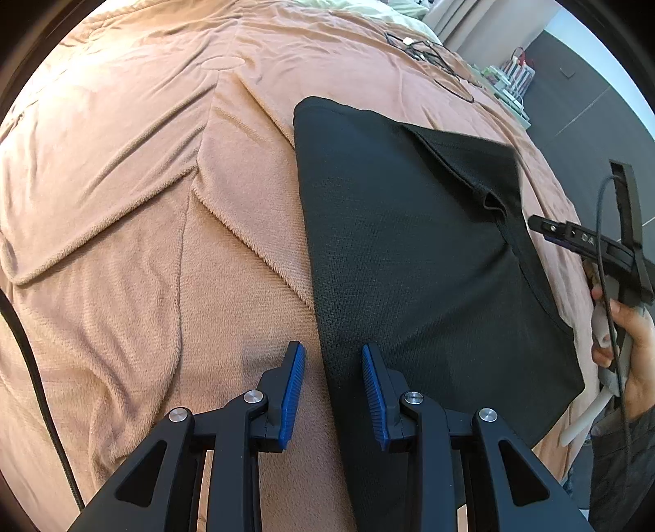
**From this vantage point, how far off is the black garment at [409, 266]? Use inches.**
5.8 in

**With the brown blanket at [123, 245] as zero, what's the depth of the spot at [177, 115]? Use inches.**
1.7 in

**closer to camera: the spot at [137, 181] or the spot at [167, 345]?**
the spot at [167, 345]

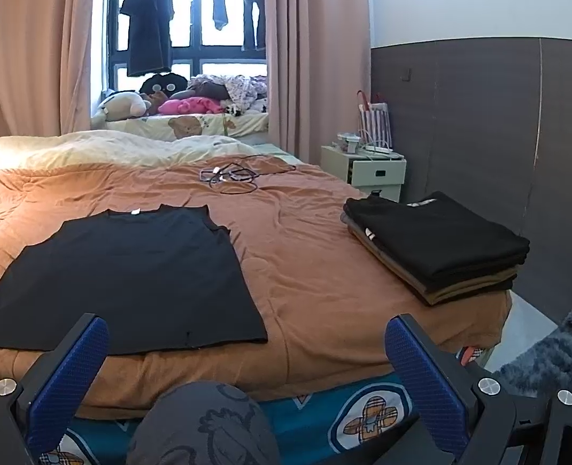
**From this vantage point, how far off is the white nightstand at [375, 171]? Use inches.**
71.3 in

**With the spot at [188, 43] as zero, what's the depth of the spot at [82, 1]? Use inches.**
-37.2 in

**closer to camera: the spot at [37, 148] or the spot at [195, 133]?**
the spot at [37, 148]

